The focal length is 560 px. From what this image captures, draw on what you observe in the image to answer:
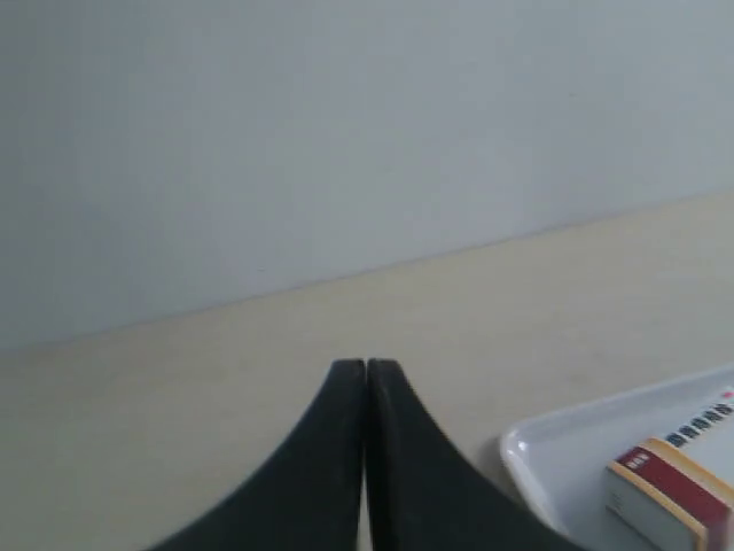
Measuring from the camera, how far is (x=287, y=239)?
0.685m

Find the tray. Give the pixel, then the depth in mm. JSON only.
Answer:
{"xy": [551, 454], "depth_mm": 398}

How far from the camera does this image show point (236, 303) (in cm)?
70.3

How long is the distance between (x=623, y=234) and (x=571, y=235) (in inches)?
2.29

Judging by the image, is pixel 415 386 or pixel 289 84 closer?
pixel 415 386

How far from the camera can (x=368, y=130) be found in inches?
25.53

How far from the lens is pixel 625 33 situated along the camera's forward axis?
660 mm

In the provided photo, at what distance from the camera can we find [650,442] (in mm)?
345

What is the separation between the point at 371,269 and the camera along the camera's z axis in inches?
28.40

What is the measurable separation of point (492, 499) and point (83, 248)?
2.185 ft

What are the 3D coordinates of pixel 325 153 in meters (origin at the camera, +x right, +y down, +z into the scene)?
(-0.046, -0.111, 0.650)

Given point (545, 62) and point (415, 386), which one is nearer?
point (415, 386)

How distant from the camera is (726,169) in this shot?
0.760 m

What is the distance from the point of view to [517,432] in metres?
0.411

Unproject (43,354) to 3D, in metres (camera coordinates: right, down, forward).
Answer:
(-0.376, 0.121, 0.666)

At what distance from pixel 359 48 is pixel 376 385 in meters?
0.563

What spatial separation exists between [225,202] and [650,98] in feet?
1.738

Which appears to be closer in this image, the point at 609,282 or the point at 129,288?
the point at 609,282
